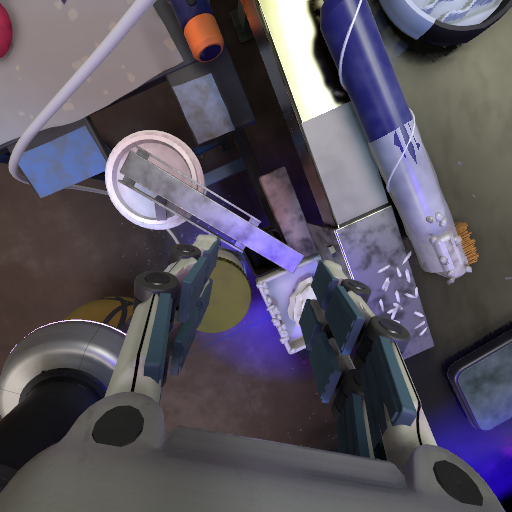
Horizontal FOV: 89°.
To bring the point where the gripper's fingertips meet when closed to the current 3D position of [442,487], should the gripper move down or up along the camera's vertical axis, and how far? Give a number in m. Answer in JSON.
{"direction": "down", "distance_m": 0.018}

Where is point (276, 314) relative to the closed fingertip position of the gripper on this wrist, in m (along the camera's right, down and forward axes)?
(0.020, 0.042, 0.143)

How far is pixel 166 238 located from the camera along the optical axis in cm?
92.8

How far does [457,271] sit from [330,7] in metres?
0.183

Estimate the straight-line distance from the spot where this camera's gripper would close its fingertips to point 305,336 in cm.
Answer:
3.6

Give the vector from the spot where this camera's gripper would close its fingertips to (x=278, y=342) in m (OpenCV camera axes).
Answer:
(0.088, 0.329, 0.905)

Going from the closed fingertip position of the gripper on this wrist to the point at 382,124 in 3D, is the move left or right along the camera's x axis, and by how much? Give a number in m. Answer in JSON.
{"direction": "right", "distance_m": 0.074}

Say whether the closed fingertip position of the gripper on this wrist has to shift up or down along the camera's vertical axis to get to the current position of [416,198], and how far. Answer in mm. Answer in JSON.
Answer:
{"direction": "up", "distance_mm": 61}

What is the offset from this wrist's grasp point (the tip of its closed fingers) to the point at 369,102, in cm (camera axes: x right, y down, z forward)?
(6.5, -11.7, 0.9)

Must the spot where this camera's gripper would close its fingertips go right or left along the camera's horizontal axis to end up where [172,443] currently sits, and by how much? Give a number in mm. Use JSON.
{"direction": "left", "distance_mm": 18}

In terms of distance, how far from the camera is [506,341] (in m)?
0.218

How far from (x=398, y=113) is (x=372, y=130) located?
0.016 meters

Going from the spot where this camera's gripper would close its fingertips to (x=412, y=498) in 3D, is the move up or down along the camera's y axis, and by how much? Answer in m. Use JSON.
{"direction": "down", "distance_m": 0.017}

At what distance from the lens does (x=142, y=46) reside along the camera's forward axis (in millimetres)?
294

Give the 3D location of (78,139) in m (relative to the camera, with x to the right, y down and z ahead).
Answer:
(-0.210, -0.138, 0.305)

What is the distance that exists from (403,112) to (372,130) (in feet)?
0.060

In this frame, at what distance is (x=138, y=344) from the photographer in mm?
64

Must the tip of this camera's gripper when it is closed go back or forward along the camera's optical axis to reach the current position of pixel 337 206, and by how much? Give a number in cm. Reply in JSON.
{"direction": "forward", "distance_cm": 4.2}

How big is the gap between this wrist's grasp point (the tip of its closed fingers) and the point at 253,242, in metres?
0.110

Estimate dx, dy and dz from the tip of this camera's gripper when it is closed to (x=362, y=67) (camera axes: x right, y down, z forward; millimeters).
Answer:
(59, -133, 3)
